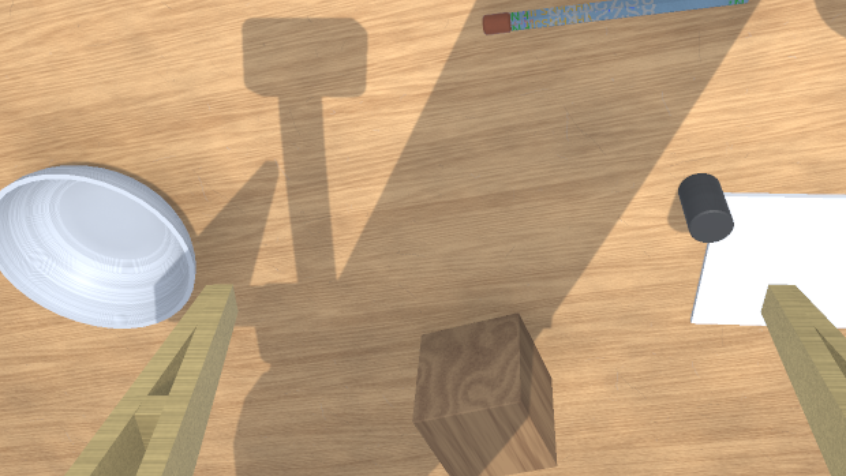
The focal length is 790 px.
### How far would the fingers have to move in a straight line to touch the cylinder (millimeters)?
266 mm

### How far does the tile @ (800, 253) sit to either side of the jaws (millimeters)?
184 mm to the right

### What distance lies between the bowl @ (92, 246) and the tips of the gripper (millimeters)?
382 mm

